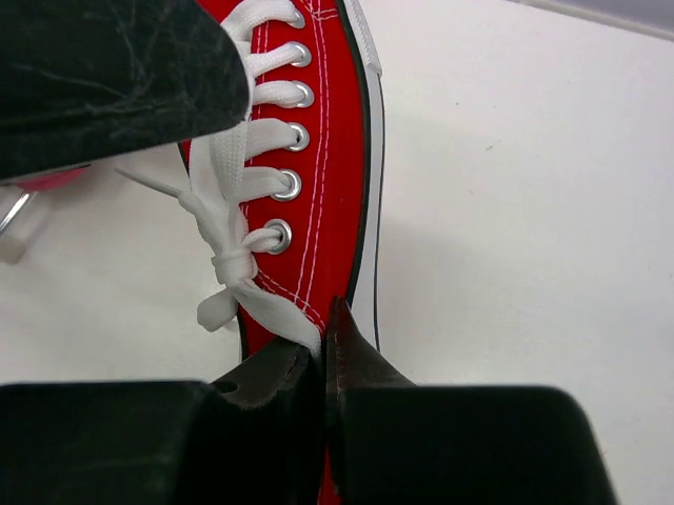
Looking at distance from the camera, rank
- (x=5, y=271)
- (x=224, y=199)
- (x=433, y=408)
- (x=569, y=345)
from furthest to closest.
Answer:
1. (x=5, y=271)
2. (x=569, y=345)
3. (x=224, y=199)
4. (x=433, y=408)

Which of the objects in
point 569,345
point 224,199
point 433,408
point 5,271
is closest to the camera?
point 433,408

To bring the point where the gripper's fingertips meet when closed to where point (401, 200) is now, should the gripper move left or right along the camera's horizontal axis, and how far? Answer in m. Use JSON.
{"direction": "right", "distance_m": 0.061}

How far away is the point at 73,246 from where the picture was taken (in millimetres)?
372

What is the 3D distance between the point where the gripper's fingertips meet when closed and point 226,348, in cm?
20.9

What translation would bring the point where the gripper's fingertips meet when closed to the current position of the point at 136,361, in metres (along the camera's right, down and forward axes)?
(-0.158, 0.066, 0.183)

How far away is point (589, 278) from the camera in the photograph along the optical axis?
0.339 meters

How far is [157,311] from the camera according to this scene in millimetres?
346

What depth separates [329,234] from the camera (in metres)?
0.126

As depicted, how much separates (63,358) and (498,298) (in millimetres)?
357

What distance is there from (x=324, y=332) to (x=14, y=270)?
37.8 cm

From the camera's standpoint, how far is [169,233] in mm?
372

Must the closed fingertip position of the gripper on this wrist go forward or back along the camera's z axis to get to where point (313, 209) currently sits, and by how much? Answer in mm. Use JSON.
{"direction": "back", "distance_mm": 24}

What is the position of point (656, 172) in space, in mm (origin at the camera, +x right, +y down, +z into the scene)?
(287, -75, 371)

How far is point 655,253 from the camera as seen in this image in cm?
34.4

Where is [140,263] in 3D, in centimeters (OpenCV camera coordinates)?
(-17.4, 0.7, 36.2)

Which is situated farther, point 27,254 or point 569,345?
point 27,254

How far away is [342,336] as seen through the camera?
10.7 centimetres

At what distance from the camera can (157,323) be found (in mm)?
343

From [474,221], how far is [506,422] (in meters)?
0.348

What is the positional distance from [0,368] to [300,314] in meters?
0.357

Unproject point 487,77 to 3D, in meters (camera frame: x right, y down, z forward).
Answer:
(0.150, -0.181, 0.419)

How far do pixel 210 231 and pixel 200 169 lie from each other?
0.052ft

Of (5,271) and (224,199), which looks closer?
(224,199)

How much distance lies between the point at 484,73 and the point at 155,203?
34.9 centimetres

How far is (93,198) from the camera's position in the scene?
0.389 meters

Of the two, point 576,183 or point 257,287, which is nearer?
point 257,287
